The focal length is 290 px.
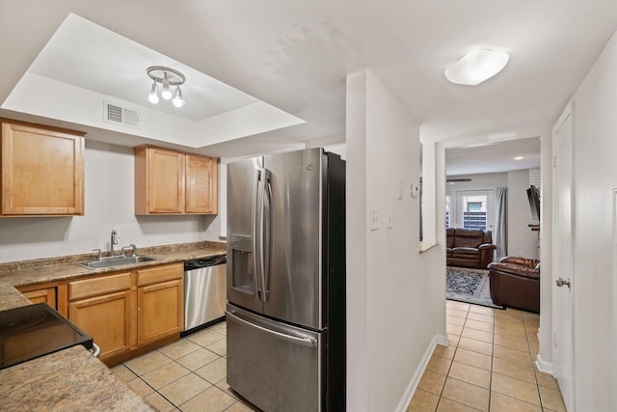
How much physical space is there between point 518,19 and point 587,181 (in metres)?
0.94

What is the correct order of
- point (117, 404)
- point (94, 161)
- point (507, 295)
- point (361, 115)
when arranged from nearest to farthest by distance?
point (117, 404), point (361, 115), point (94, 161), point (507, 295)

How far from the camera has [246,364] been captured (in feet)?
6.75

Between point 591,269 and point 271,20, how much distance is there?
1897 millimetres

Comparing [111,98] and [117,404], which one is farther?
[111,98]

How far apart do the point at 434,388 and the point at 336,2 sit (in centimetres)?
269

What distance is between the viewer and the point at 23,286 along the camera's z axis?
2.09 metres

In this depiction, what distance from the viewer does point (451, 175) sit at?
764 cm

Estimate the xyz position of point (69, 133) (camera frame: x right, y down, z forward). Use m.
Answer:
(-2.15, -0.65, 2.57)

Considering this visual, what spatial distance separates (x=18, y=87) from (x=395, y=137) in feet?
9.20

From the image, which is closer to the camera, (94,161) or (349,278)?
(349,278)

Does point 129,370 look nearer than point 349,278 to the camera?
No

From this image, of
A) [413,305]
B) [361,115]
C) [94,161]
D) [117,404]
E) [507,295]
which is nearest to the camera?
[117,404]

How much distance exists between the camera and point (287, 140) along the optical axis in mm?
3031

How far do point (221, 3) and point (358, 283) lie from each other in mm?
1409

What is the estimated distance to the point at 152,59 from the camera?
200cm

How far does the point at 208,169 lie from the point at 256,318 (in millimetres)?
2479

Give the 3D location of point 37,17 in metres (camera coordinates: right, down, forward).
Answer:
(-1.03, -0.72, 1.09)

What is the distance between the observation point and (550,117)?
2.29 metres

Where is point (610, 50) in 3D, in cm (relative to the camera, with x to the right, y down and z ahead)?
(129, -66, 121)

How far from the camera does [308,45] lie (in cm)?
133

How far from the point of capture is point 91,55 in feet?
6.41

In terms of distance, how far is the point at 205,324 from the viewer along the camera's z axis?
338cm
